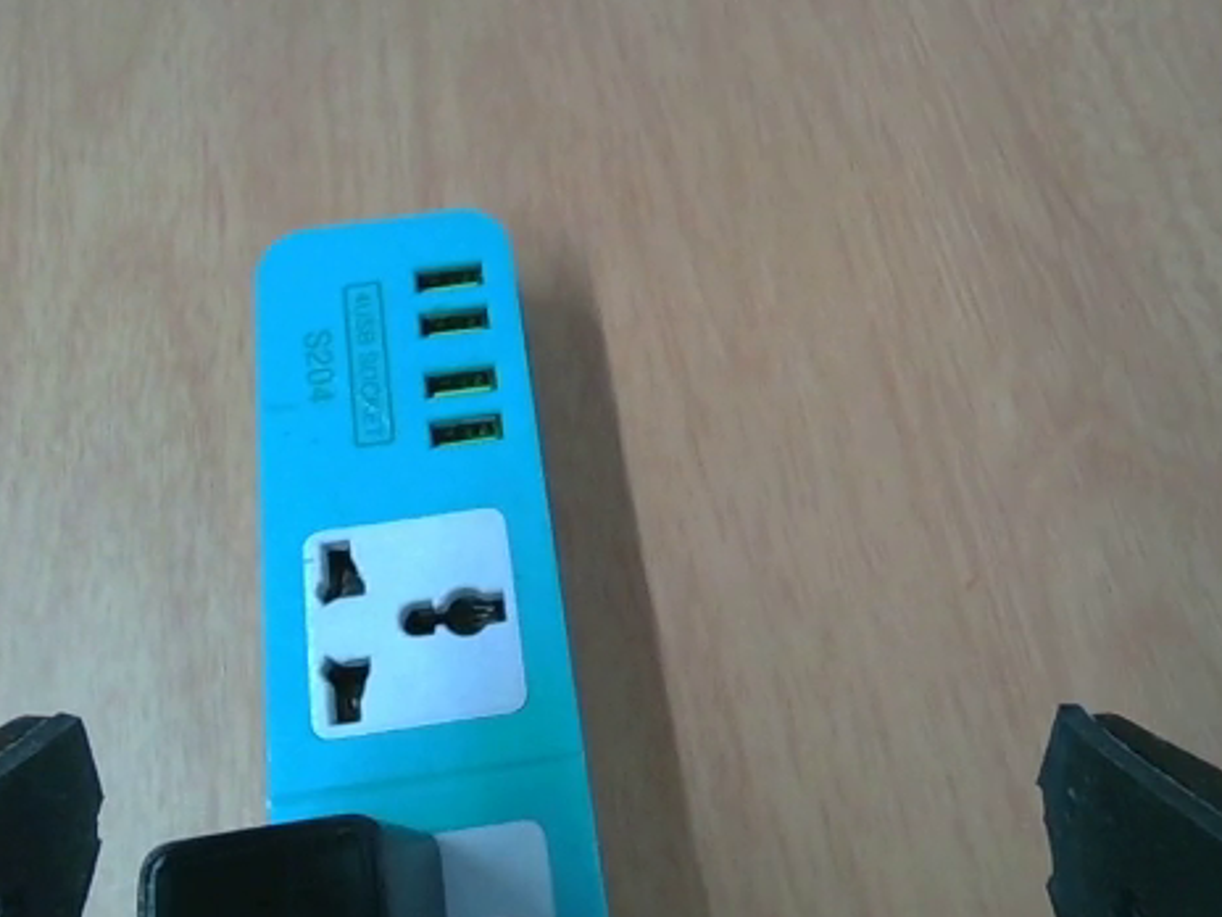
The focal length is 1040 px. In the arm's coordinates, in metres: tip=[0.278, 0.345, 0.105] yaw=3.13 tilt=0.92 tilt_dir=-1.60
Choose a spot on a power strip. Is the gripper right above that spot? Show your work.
Power strip: at (422, 696)
Spot straight below the gripper: (559, 829)
Error right in the image ≈ -0.021 m
Error up in the image ≈ 0.020 m
Image right, in the arm's axes = (cos(yaw), sin(yaw)) = (cos(3.13), sin(3.13)) = (-1.000, 0.012)
Image up, in the arm's axes = (-sin(yaw), cos(yaw)) = (-0.012, -1.000)
Move = error right · image right + error up · image up = -0.021 · (-1.000, 0.012) + 0.020 · (-0.012, -1.000) = (0.021, -0.020) m
Goal = tip + move = (0.278, 0.345) + (0.021, -0.020) = (0.299, 0.325) m
Distance to move = √(0.021² + (-0.020)²) = 0.029 m
Lined up (within 0.02 m)? 0.029 ≥ 0.02, so no
